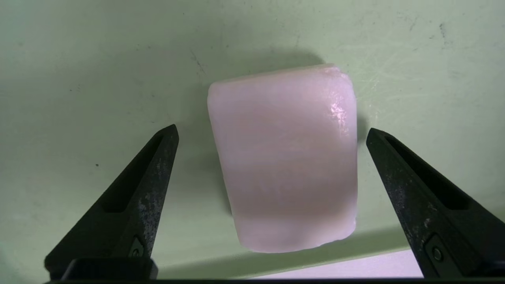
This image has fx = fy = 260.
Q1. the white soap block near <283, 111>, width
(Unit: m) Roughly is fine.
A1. About 0.06 m

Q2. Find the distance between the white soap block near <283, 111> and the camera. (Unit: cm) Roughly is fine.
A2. About 10 cm

